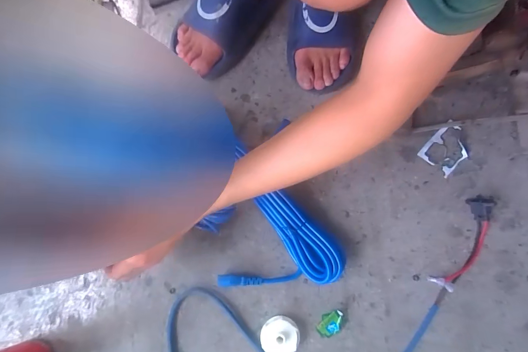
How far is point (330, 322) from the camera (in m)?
0.438
